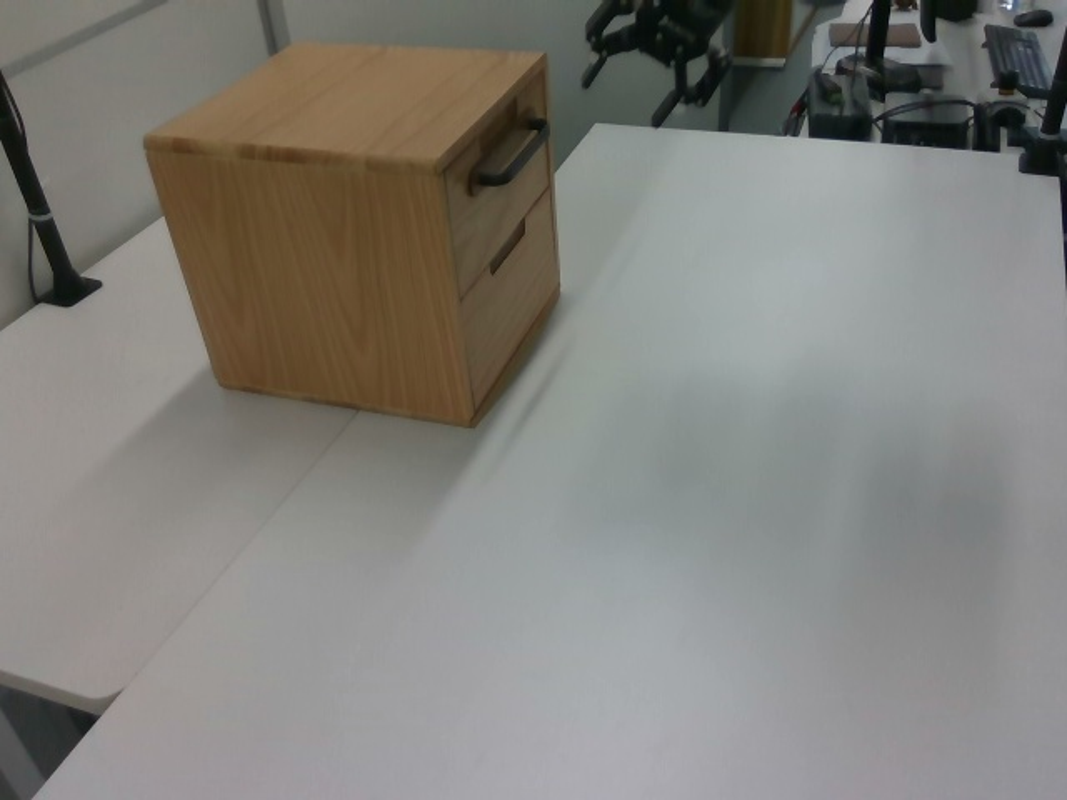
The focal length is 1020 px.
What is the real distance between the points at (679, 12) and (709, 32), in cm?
3.9
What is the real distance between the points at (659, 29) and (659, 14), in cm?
1.5
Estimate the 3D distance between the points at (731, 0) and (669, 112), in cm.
14.0
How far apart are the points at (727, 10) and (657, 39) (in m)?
0.073
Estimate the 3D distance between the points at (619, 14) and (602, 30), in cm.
2.3
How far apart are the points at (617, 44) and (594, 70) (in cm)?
3.8
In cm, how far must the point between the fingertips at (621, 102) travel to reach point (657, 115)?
4.3
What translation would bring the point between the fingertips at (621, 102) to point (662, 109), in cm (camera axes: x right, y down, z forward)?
4.5, 0.7, 0.2
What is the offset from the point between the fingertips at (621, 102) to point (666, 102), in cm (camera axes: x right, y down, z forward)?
4.8, 0.0, 0.0
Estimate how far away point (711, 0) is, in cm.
97.2
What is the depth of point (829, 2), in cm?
85.2
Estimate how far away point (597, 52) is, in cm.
104.5
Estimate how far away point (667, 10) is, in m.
0.989
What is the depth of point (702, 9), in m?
0.978
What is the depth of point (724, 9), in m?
0.985
